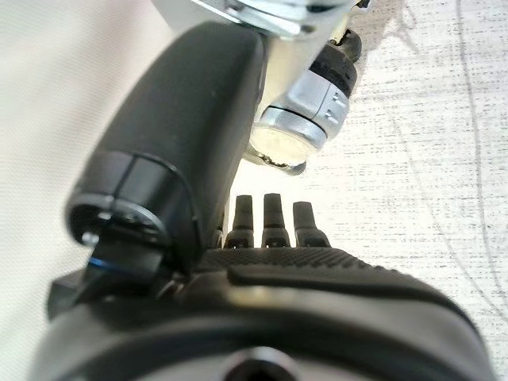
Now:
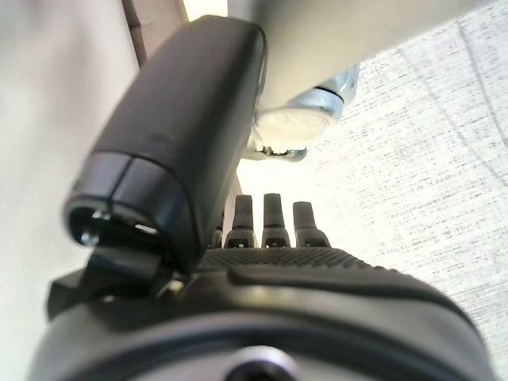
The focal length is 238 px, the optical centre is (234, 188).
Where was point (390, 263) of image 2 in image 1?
hidden
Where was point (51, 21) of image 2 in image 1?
out of view
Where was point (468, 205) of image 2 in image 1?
[431, 272]
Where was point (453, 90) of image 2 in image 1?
[455, 164]
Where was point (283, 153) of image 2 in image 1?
[281, 164]
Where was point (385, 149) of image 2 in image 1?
[374, 194]
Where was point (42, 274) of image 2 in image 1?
[27, 176]
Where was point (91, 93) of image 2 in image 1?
[129, 41]
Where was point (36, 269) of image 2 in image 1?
[24, 170]
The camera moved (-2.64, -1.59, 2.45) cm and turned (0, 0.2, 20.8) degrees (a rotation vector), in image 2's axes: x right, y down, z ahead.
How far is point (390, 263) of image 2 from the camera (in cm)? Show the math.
Match in image 1: hidden, so can't triangulate
Depth by eye ≈ 53.8 cm
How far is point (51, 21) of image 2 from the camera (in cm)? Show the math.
Match in image 1: out of view, so can't triangulate
Depth by eye ≈ 28.9 cm
